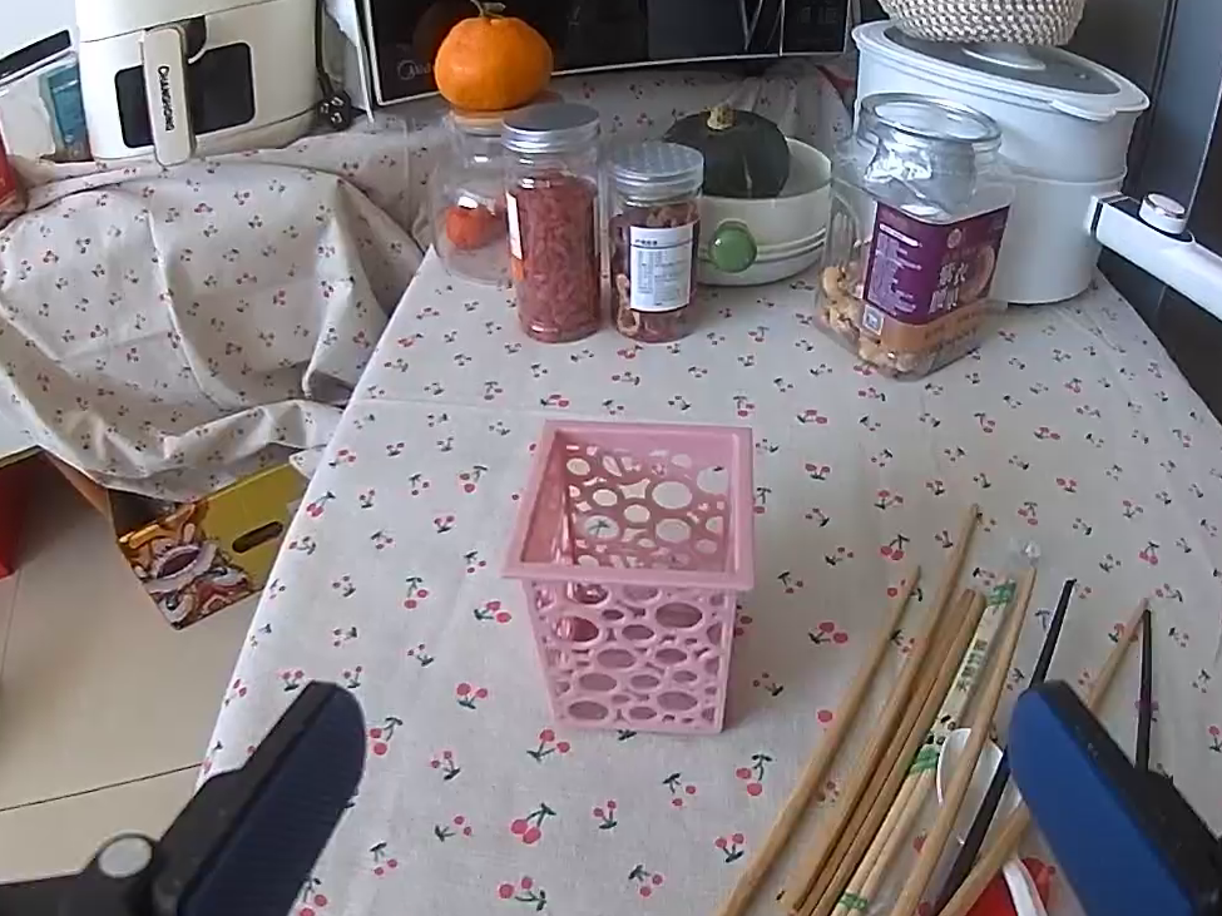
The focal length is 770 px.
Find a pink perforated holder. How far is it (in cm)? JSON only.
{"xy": [637, 627], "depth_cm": 25.4}
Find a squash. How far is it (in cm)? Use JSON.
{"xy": [748, 157], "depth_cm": 51.4}
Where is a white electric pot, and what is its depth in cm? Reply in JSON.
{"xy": [1062, 112], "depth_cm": 41.8}
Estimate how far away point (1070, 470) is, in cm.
41.8
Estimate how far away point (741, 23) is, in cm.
62.4
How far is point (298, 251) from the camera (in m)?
0.579
